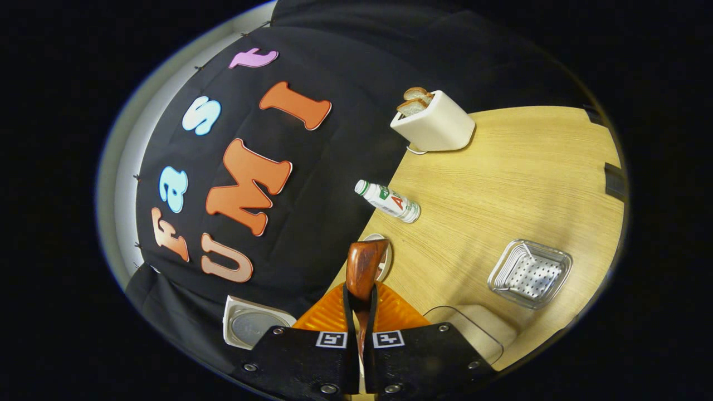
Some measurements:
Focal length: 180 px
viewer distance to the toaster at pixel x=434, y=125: 14 inches
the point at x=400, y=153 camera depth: 28 inches
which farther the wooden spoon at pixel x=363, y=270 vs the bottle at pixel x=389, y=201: The bottle
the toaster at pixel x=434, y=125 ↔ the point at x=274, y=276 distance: 37 inches
